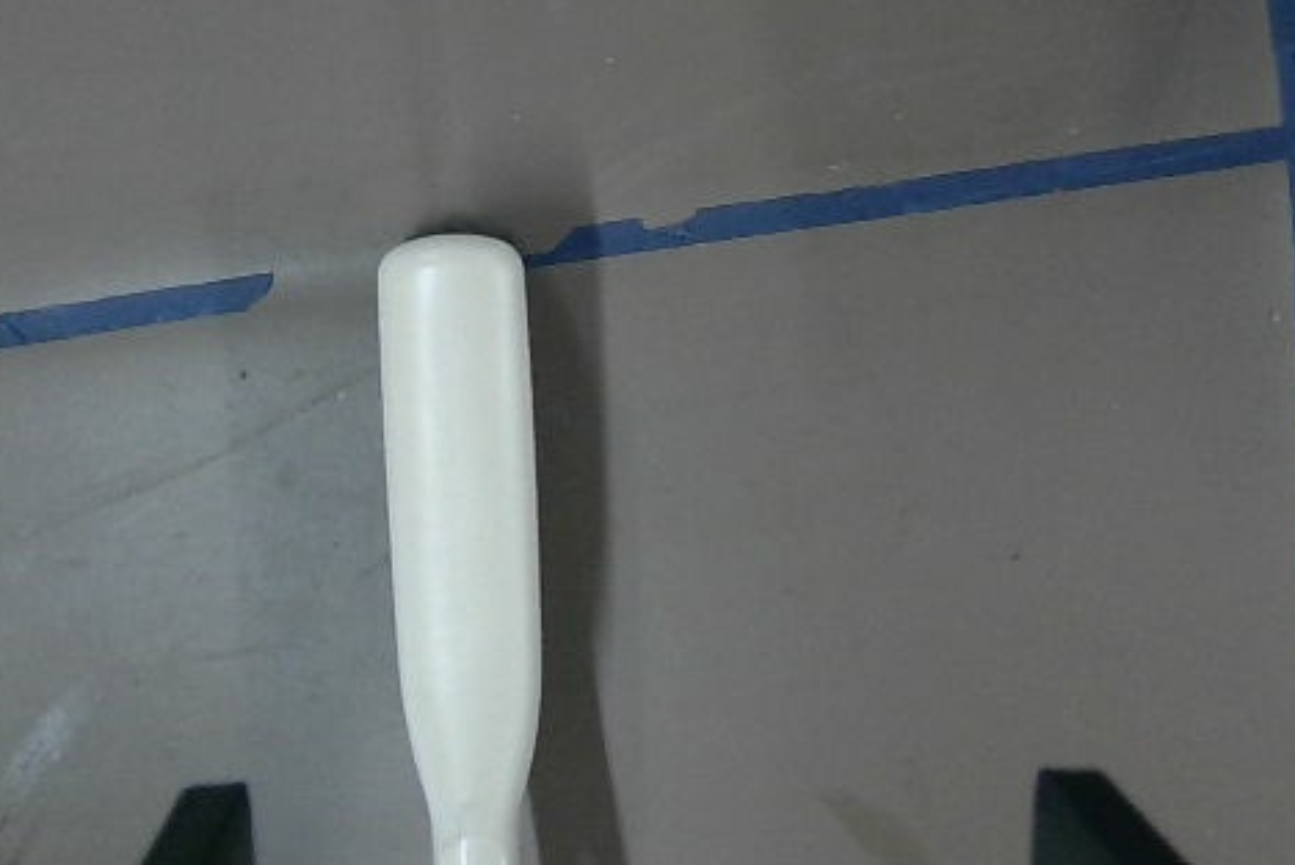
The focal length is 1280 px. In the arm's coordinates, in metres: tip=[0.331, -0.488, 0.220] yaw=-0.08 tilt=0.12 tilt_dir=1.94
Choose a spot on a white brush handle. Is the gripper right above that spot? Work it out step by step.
White brush handle: at (456, 382)
Where the gripper would land: (620, 530)
Offset right in the image ≈ -0.042 m
Offset up in the image ≈ 0.047 m
Image right, in the arm's axes = (cos(yaw), sin(yaw)) = (cos(-0.08), sin(-0.08)) = (0.997, -0.080)
Image up, in the arm's axes = (-sin(yaw), cos(yaw)) = (0.080, 0.997)
Move = offset right × image right + offset up × image up = -0.042 × (0.997, -0.080) + 0.047 × (0.080, 0.997) = (-0.038, 0.050) m
Target = tip + move = (0.331, -0.488) + (-0.038, 0.050) = (0.293, -0.438) m
Distance to move = √((-0.038)² + 0.050²) = 0.063 m
Lined up (within 0.02 m)? 0.063 ≥ 0.02, so no
